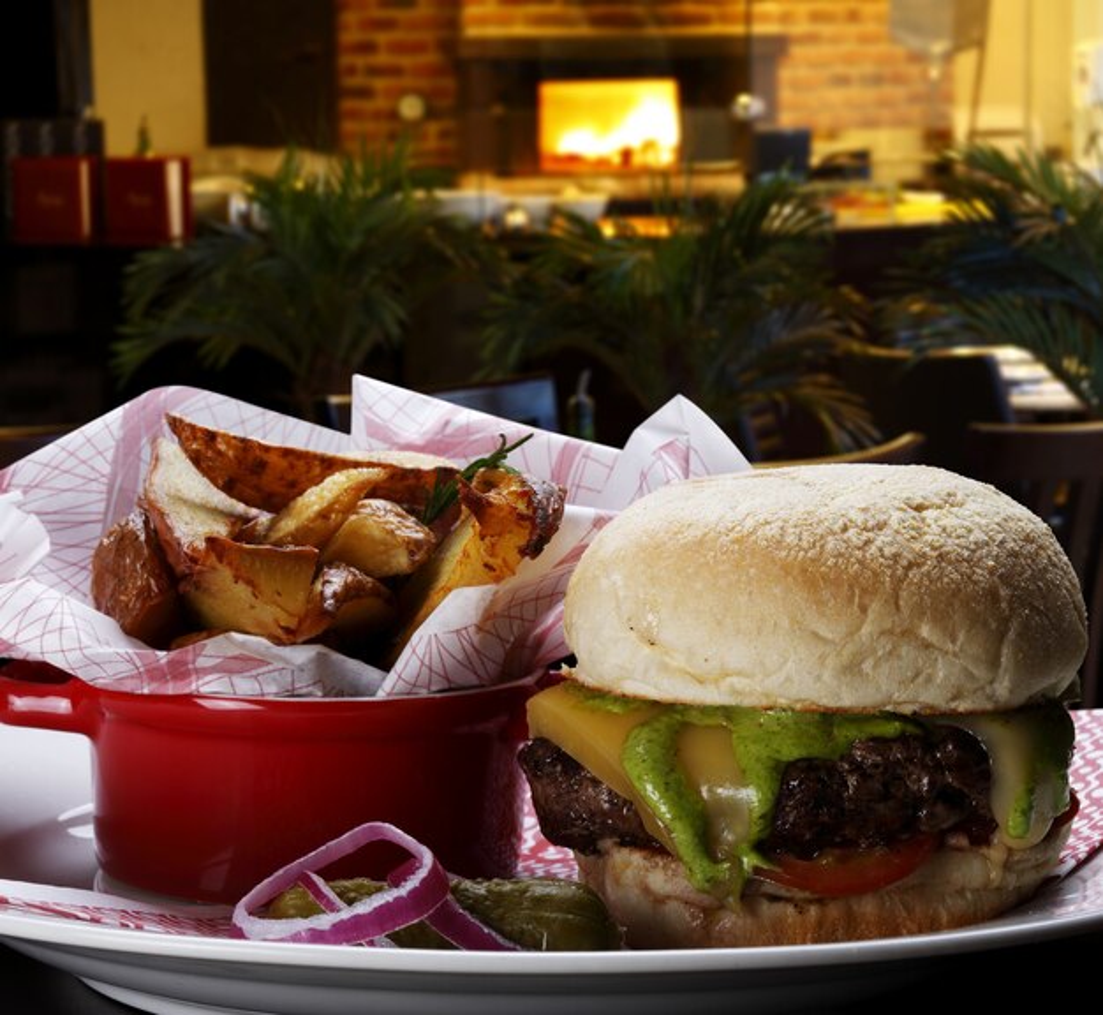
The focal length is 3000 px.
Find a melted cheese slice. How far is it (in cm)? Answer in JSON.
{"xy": [730, 793], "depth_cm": 62.6}
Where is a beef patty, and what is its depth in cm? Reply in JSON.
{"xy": [804, 797], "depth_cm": 62.4}
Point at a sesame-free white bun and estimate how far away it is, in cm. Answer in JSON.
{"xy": [829, 594], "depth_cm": 61.5}
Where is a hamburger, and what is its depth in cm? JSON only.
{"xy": [811, 707], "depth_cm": 62.0}
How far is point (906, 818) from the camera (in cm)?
63.1
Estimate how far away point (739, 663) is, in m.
0.619
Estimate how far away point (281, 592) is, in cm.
62.0
